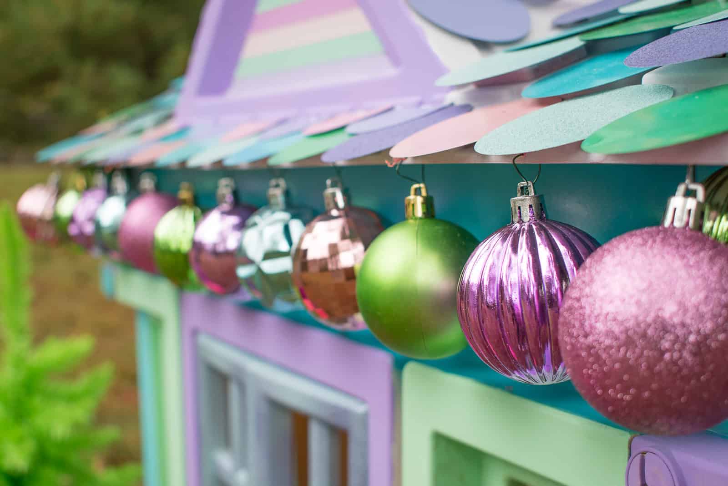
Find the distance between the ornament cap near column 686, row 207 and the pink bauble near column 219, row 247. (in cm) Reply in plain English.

The distance separating the ornament cap near column 686, row 207 and the pink bauble near column 219, row 247 is roughly 31.1 centimetres.

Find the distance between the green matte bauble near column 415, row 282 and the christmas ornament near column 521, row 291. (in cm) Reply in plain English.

The distance separating the green matte bauble near column 415, row 282 and the christmas ornament near column 521, row 291 is roughly 6.3 centimetres.

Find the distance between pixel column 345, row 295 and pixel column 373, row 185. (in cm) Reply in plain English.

The distance separating pixel column 345, row 295 and pixel column 373, row 185 is roughly 10.0 centimetres.

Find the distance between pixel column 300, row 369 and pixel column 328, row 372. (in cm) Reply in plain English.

The distance separating pixel column 300, row 369 and pixel column 328, row 372 is roughly 3.9 centimetres.

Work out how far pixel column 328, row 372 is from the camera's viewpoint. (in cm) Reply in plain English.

The distance from the camera to pixel column 328, row 372 is 63.6 centimetres.

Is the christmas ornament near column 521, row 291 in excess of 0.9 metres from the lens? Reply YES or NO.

NO

